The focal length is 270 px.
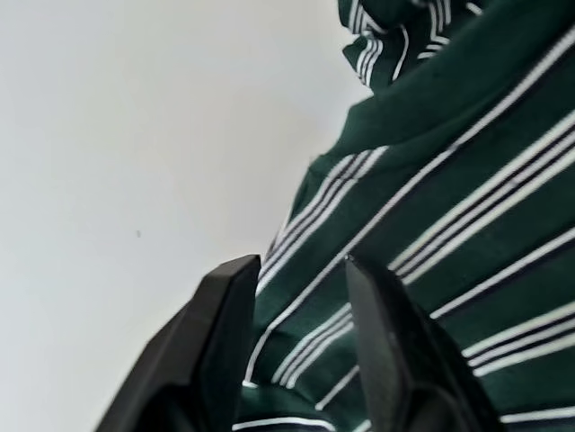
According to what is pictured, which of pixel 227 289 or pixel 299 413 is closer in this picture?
pixel 227 289

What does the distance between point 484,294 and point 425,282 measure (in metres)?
0.02

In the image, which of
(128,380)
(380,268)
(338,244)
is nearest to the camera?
(128,380)

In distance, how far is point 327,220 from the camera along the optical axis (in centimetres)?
11.8

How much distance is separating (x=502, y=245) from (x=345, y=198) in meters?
0.06

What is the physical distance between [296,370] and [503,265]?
0.09 m

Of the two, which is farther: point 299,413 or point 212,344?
point 299,413

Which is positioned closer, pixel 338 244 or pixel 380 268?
pixel 380 268

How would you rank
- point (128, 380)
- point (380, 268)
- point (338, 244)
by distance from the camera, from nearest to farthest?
point (128, 380)
point (380, 268)
point (338, 244)

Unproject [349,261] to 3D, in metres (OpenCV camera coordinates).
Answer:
(0.019, 0.009, 0.089)

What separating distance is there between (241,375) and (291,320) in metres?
0.05

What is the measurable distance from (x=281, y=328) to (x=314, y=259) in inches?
1.45

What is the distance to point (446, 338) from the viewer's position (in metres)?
0.06

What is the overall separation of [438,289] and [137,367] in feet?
0.30

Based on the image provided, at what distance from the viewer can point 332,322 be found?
0.12 meters

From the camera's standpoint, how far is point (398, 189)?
106 mm

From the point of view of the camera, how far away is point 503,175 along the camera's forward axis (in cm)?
9.1

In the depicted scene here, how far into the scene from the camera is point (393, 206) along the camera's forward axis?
0.11m

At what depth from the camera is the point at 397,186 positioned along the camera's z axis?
0.348 feet

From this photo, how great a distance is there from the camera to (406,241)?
105 mm

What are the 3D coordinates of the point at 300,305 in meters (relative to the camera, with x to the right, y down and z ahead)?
(0.004, 0.032, 0.124)

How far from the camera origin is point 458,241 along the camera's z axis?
9.9 centimetres

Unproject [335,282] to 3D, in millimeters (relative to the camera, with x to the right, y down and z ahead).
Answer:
(19, 20, 117)
